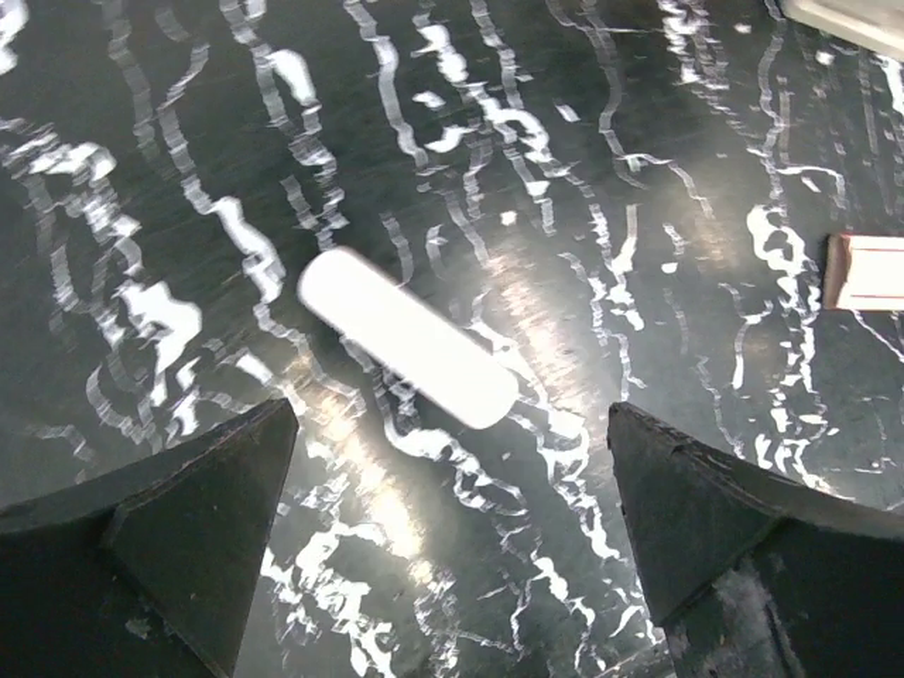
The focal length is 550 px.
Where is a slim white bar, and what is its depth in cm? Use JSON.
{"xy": [356, 300], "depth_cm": 23.2}
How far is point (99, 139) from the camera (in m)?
0.248
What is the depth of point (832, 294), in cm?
30.0
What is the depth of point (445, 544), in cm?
29.4
